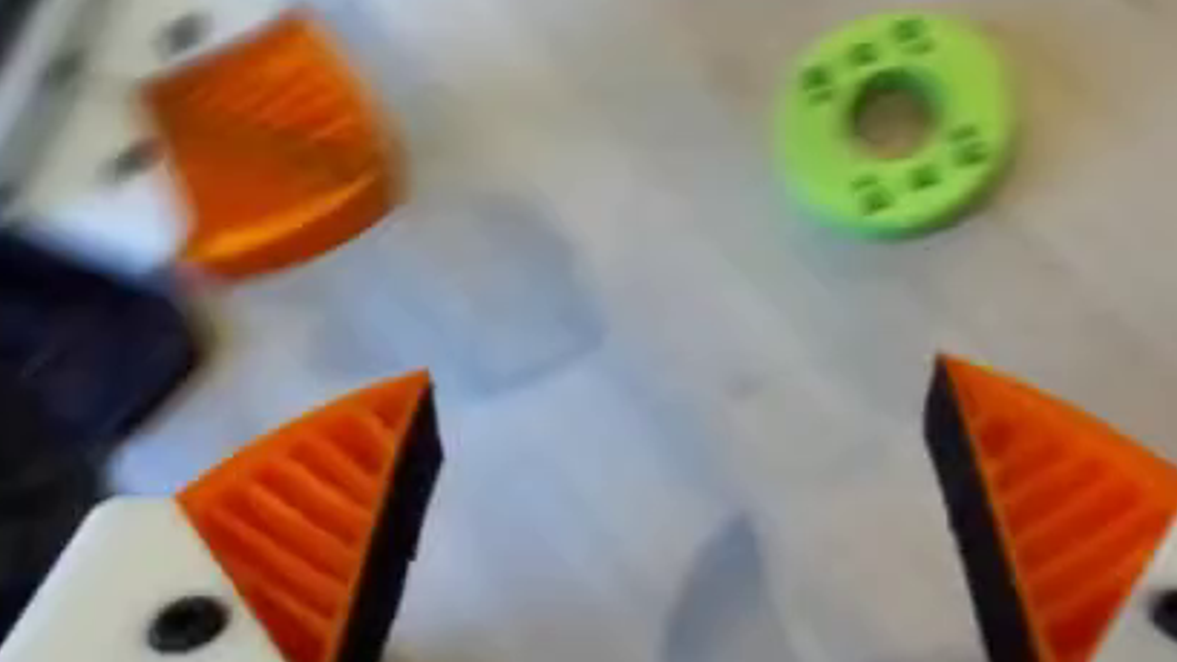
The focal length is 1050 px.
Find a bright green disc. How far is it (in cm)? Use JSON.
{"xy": [873, 194], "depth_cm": 40.2}
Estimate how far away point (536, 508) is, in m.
0.429
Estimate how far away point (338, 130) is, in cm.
28.3
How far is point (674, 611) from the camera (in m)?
0.407
